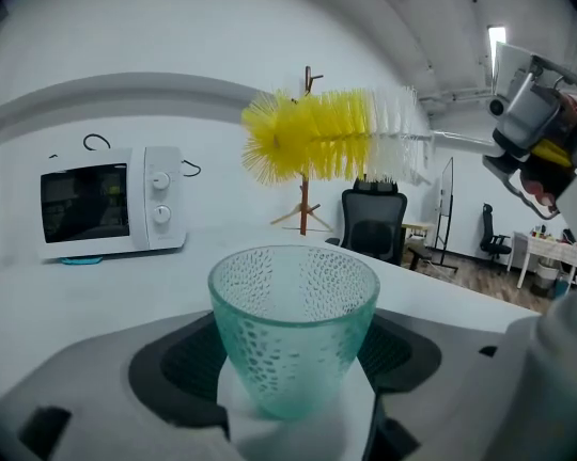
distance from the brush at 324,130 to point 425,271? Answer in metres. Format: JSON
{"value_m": 2.564}

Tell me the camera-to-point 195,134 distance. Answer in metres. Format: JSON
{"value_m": 0.669}

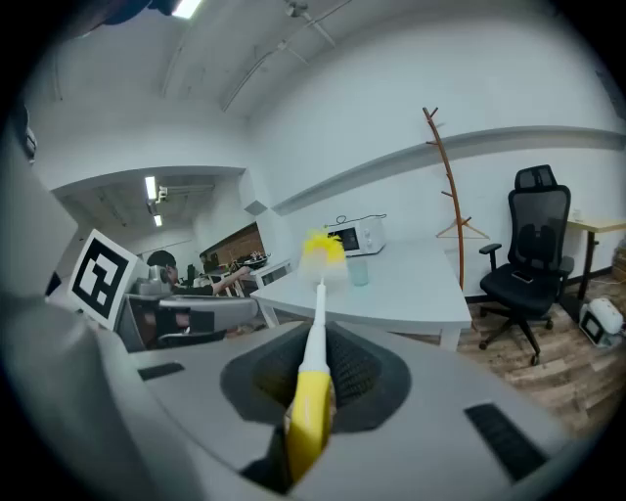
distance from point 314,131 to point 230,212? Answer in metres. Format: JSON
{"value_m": 2.406}

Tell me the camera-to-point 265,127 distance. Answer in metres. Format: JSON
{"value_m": 1.633}

